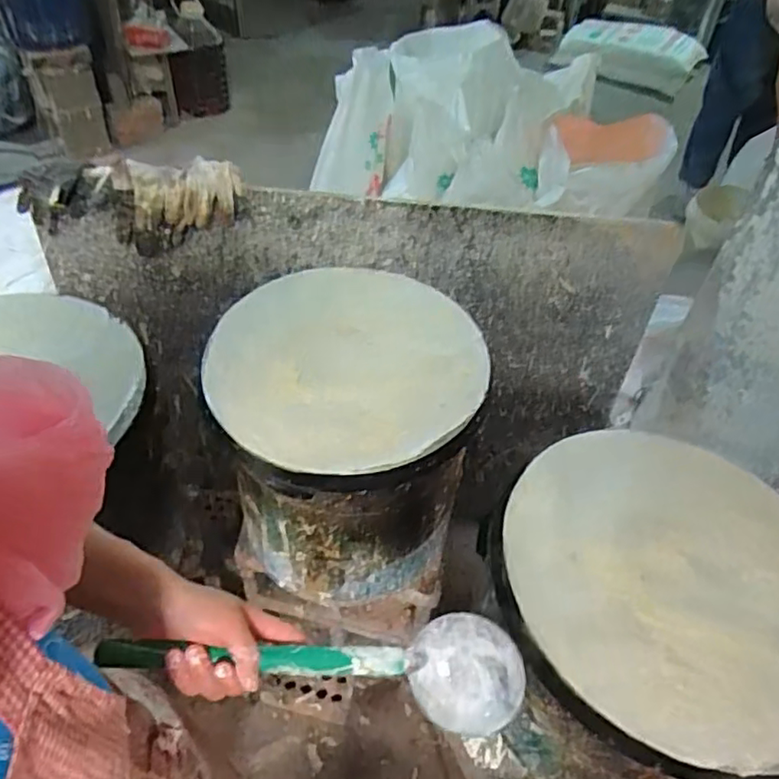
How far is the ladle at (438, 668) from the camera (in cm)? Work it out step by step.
Edge pixels: (101, 641), (511, 721)
True span: about 33.4 cm
Apparent span = sqrt((511 - 101)^2 + (721 - 641)^2) = 418 px
Focal length: about 610 px
Distance = focal length * true span / apparent span = 610 * 33.4 / 418 = 48.7 cm
